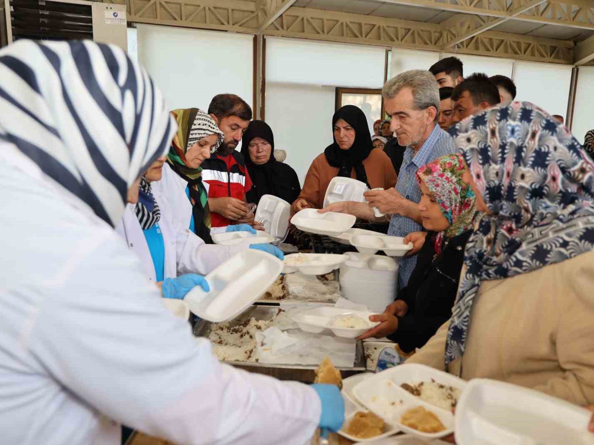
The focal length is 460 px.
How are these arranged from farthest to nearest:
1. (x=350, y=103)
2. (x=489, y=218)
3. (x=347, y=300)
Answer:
(x=350, y=103)
(x=347, y=300)
(x=489, y=218)

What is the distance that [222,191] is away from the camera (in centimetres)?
291

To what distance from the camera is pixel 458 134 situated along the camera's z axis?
1.12m

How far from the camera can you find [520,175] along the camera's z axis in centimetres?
99

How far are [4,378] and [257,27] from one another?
7.18 metres

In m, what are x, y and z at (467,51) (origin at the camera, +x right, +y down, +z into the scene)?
(3.03, -3.04, 8.10)

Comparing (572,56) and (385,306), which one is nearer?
(385,306)

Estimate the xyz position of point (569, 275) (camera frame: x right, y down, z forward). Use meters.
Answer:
(0.53, 0.10, 0.89)

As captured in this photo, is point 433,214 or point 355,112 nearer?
point 433,214

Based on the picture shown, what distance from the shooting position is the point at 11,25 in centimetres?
334

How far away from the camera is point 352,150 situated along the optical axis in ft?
9.85

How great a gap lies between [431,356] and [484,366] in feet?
0.61

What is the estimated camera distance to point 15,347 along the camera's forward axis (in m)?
0.53

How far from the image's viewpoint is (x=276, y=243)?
2727mm

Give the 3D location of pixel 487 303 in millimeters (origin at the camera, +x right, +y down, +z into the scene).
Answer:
(437, 186, 1048)

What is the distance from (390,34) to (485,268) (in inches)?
297

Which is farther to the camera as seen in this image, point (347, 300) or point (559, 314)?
point (347, 300)

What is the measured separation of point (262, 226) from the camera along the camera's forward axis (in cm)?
280

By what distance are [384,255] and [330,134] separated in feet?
19.2

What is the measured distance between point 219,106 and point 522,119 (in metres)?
2.04

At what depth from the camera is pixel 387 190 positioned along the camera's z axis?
7.07ft

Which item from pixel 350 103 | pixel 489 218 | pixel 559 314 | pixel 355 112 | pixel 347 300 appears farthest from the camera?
pixel 350 103

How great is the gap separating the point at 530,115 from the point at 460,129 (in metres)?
0.16
